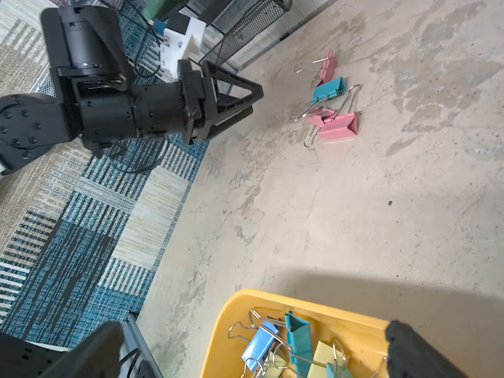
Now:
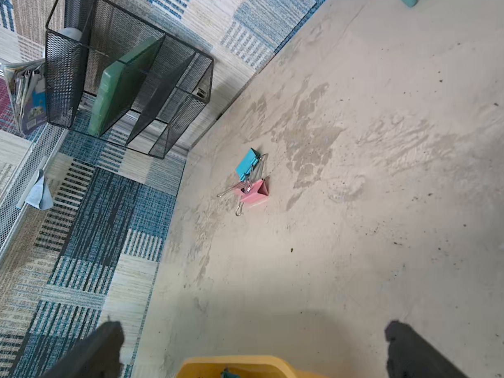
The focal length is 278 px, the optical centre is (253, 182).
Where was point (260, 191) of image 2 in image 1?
[350, 126]
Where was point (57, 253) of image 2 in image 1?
[93, 148]
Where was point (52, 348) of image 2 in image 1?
[82, 238]
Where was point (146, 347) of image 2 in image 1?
[173, 260]
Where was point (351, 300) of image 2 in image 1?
[490, 281]
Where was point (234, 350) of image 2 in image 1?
[289, 291]
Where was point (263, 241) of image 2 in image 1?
[343, 185]
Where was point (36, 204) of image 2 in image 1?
hidden
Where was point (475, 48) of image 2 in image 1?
out of view
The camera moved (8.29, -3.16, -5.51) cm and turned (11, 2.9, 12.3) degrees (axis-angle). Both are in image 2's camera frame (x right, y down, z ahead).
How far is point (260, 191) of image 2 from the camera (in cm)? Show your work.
Match in image 1: (350, 126)
Lens distortion: small
With the camera's turn undone = (350, 126) rotated by (-11, -2.9, -12.3) degrees = (324, 163)
Disparity in x = 324 - 260 = 64 px
Pixels from centre = 324 - 253 = 71 px
Depth = (focal length · move right - pixels from centre · move ahead) / disparity = (278 · 8.29 - 71 · (-5.51)) / 64 = (2304.62 - (-391.21)) / 64 = 2695.83 / 64 = 42.1 cm
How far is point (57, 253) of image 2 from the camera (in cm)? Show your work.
Match in image 1: (93, 148)
Lens distortion: small
With the camera's turn undone = (93, 148) rotated by (-11, -2.9, -12.3) degrees = (75, 239)
Disparity in x = 75 - 57 = 18 px
Pixels from centre = 75 - 253 = -178 px
Depth = (focal length · move right - pixels from centre · move ahead) / disparity = (278 · 8.29 - (-178) · (-5.51)) / 18 = (2304.62 - 980.78) / 18 = 1323.84 / 18 = 73.5 cm
